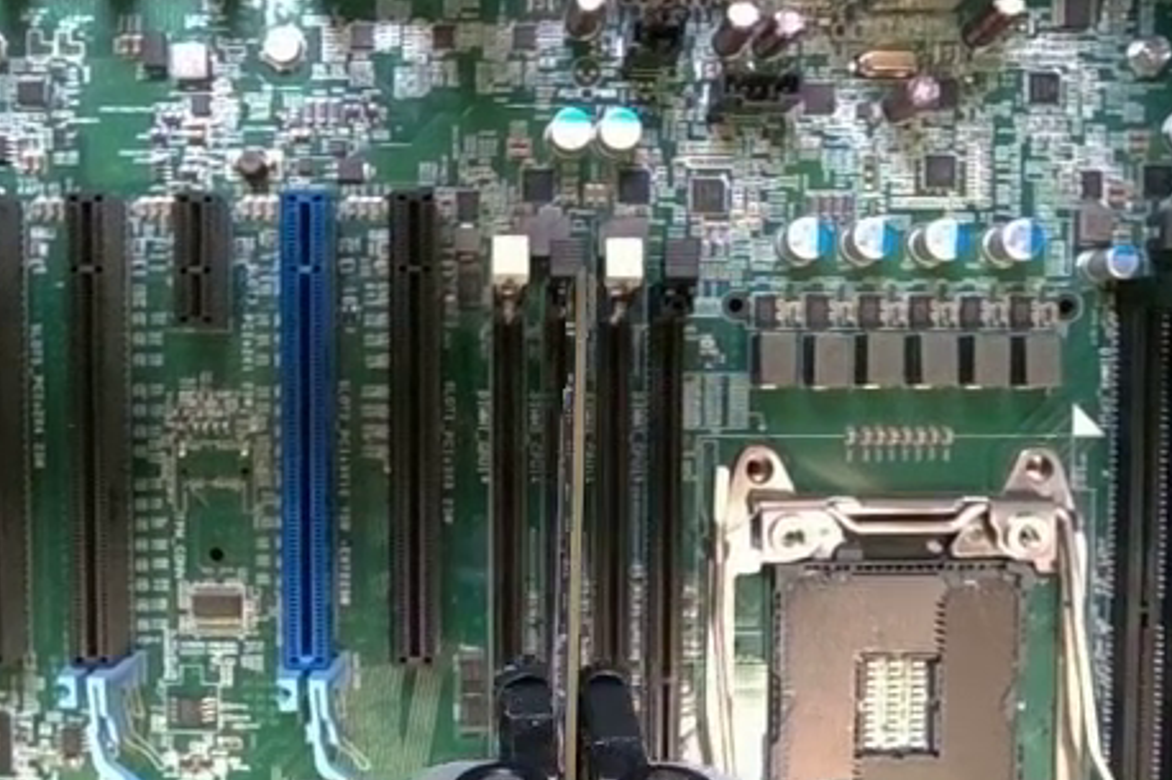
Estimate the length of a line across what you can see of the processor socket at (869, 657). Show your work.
Physical size ≈ 7.7 cm
Opposite edges: (708, 656), (1091, 659)
Size in pixels = sqrt((1091 - 708)^2 + (659 - 656)^2) = 383 px
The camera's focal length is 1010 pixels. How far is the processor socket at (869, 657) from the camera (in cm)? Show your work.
Distance from the camera = focal length * physical size / size in pixels = 1010 * 7.7 / 383 = 20.3 cm
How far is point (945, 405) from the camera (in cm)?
19.9
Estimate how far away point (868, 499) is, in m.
0.20
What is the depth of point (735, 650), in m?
0.20
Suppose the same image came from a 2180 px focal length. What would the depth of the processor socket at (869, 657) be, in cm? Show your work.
Distance from the camera = focal length * physical size / size in pixels = 2180 * 7.7 / 383 = 43.8 cm
